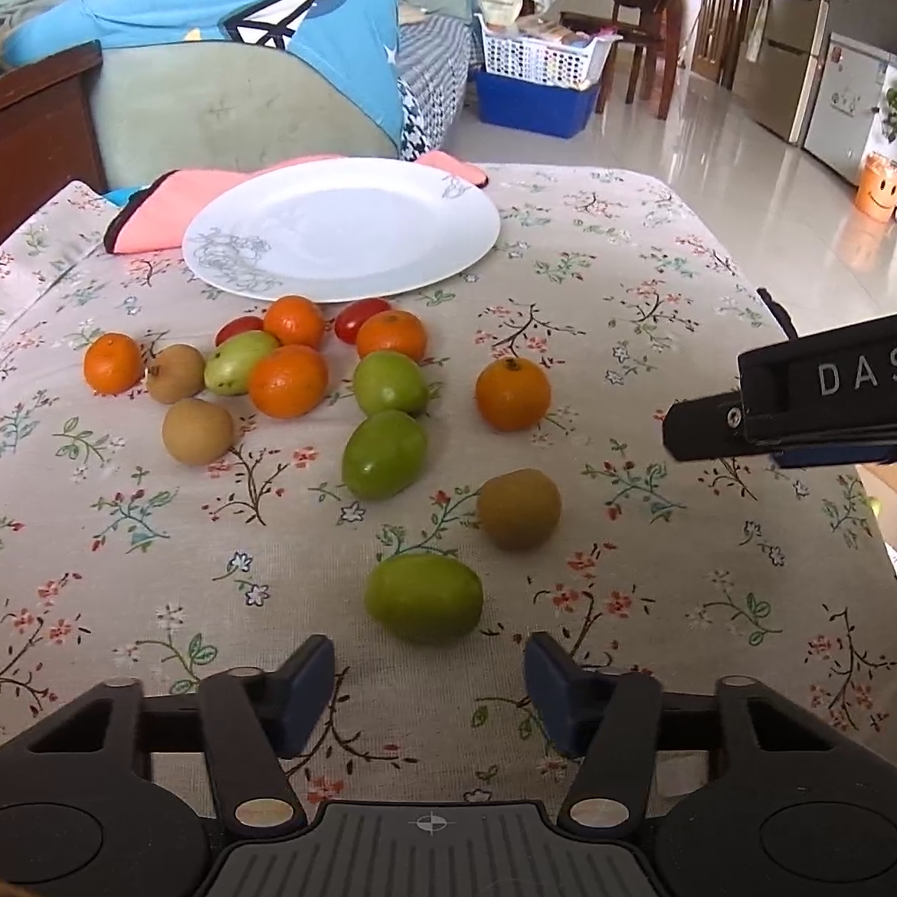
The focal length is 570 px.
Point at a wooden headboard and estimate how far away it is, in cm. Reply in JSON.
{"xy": [31, 136], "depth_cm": 32.2}
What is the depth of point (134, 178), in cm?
47.1
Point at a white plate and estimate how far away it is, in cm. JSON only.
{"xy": [328, 230], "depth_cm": 34.0}
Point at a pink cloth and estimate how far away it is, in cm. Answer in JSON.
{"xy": [154, 219], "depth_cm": 33.6}
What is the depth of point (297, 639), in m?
0.18
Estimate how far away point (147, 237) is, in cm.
33.6
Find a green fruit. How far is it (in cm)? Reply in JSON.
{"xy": [426, 596], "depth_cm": 16.7}
